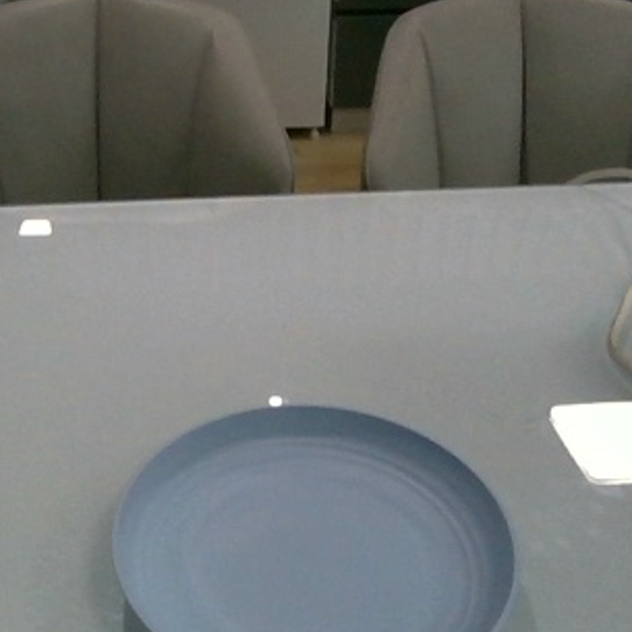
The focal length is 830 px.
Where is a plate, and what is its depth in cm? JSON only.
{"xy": [309, 554], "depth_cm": 42.5}
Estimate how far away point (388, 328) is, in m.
0.625
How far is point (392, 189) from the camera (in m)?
0.925
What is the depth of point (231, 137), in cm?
94.6
